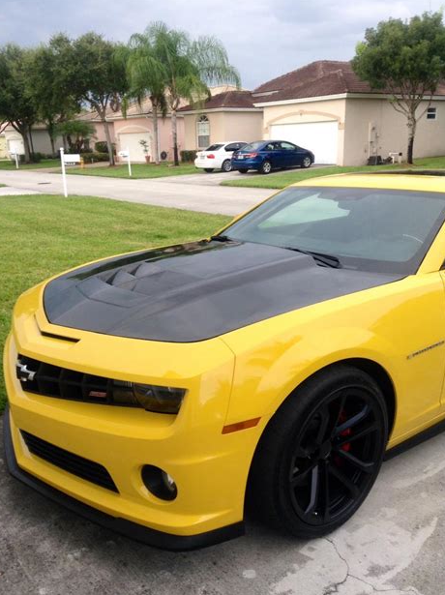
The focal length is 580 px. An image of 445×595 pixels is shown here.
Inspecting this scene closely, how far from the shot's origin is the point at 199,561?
236 centimetres

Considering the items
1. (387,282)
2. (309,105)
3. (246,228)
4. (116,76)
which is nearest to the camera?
(387,282)

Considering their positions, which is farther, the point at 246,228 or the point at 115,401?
the point at 246,228

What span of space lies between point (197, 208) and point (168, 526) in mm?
12146

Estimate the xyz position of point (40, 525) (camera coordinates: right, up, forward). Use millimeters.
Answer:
(-815, -1020, 2562)

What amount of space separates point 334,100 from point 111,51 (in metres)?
15.0

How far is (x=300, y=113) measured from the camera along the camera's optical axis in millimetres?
28919

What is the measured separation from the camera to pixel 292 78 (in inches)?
1372

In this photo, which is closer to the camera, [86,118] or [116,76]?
[116,76]

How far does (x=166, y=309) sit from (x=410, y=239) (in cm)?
144

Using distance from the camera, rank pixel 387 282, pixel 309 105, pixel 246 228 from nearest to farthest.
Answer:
pixel 387 282
pixel 246 228
pixel 309 105

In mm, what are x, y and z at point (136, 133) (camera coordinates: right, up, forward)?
(-5953, 11364, 40070)

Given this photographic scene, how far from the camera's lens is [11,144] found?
183 ft

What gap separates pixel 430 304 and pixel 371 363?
51 cm

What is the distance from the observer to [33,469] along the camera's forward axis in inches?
96.7

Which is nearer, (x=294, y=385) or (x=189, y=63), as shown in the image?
(x=294, y=385)

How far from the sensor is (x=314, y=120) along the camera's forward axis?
28372mm

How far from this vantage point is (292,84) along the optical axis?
3397 cm

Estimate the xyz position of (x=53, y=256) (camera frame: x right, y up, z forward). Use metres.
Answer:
(-2.31, 0.55, 7.86)

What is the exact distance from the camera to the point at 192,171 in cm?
2869

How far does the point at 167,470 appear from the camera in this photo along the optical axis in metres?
2.04

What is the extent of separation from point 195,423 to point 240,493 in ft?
1.21

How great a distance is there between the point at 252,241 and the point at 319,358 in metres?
1.48
